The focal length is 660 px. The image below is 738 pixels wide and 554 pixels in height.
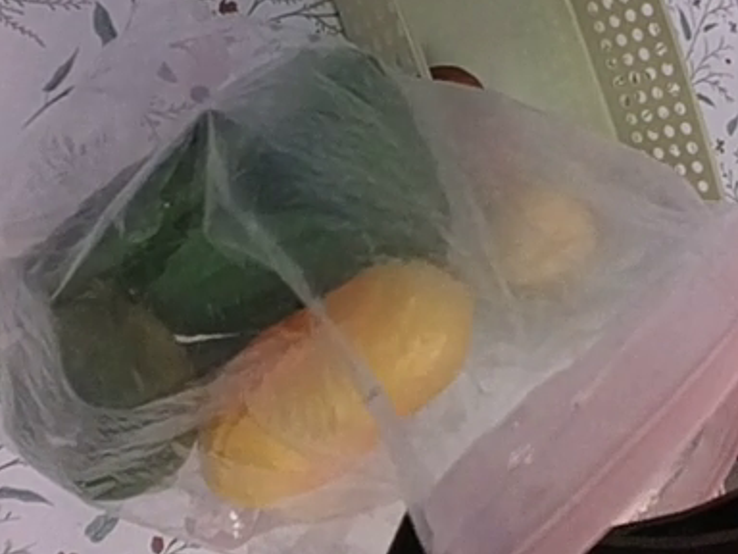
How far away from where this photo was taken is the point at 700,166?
41.7 cm

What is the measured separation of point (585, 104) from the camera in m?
0.46

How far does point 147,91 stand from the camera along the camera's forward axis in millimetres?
331

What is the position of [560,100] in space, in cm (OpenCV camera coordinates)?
(13.8, -12.6, 44.7)

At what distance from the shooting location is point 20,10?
0.990 feet

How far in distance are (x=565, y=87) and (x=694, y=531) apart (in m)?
0.36

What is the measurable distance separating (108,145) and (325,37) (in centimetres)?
14.4

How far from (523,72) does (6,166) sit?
337mm

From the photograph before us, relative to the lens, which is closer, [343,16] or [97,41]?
[97,41]

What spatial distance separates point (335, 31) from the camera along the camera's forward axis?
1.239 ft

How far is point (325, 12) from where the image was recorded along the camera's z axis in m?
0.38

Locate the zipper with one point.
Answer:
[612,435]

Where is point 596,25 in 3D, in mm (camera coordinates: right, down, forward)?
(167, -184, 437)

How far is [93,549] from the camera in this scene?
331 millimetres

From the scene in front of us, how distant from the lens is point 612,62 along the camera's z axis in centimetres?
44.5

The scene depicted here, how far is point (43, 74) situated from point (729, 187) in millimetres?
560
